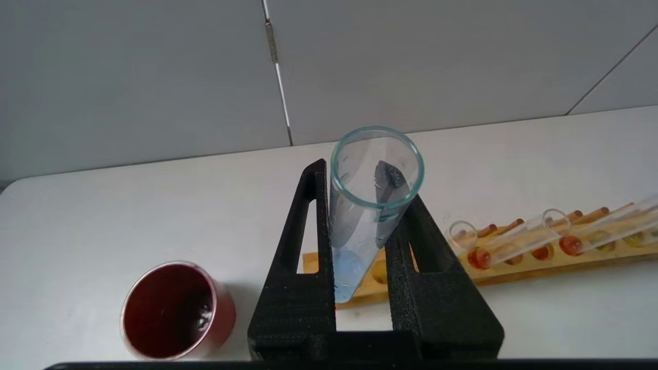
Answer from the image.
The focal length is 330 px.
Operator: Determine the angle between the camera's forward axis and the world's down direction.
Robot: 27°
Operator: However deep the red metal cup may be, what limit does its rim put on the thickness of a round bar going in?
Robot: 76 mm
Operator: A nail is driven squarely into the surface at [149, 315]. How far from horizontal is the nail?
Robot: 4°
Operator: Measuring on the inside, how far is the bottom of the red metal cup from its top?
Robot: 87 mm
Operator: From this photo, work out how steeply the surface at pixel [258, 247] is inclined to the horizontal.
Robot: 0°
